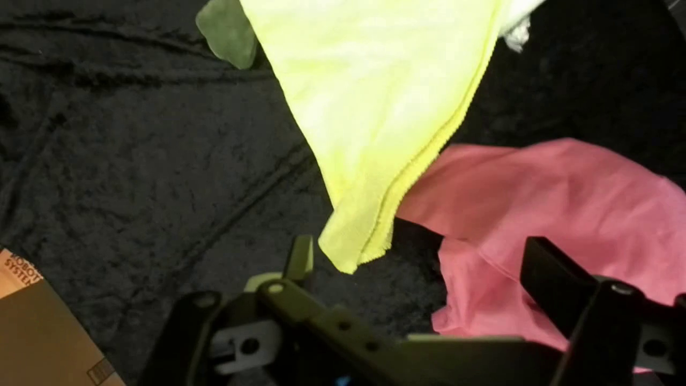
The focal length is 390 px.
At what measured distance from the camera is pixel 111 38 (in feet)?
1.148

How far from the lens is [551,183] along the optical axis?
0.283 m

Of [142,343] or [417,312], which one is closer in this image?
[417,312]

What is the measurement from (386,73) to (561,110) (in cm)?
13.5

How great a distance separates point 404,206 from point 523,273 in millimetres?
162

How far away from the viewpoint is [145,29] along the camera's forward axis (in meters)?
0.342

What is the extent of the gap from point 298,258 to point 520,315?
0.712 feet

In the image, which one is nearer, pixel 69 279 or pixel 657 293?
pixel 657 293

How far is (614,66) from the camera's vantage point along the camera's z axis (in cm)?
27.8

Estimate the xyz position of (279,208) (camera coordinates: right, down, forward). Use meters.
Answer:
(-0.058, 0.011, 0.352)

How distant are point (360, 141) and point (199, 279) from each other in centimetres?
22.3

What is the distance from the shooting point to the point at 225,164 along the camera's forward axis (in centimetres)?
35.4

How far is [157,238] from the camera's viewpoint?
15.13 inches

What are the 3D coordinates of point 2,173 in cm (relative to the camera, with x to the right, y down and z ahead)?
(-35.1, -2.2, 40.4)

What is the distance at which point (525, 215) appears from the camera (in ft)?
0.922

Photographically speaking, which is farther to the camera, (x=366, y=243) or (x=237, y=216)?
(x=237, y=216)

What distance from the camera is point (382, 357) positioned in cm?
8.1

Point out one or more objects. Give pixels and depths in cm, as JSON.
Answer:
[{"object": "pink cloth", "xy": [536, 215], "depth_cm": 28.2}, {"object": "pale yellow cloth", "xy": [370, 107], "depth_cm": 27.4}, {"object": "black-covered counter", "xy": [150, 177], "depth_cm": 37.1}]
